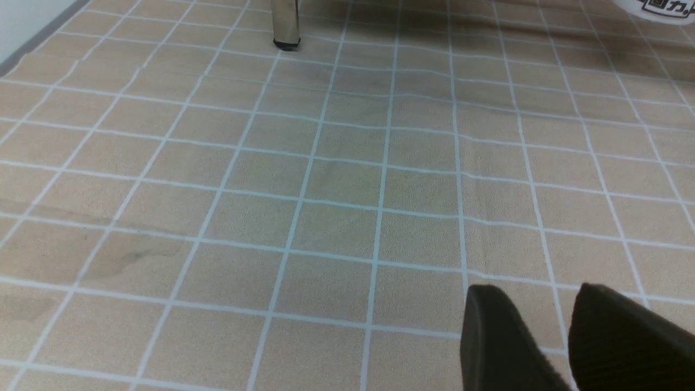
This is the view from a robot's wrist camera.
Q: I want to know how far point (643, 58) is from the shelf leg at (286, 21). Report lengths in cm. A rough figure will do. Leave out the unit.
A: 32
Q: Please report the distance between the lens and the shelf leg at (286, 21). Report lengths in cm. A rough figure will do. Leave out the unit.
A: 39
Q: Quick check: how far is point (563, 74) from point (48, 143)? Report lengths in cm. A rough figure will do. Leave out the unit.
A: 39
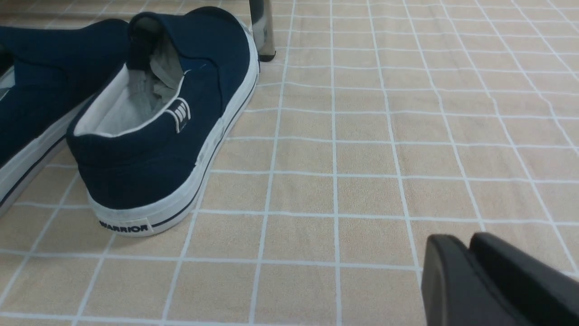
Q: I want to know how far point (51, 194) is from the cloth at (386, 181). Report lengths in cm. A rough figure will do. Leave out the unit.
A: 24
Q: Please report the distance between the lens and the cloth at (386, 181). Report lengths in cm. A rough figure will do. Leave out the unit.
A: 30
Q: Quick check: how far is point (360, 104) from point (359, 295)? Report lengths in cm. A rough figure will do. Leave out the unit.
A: 19
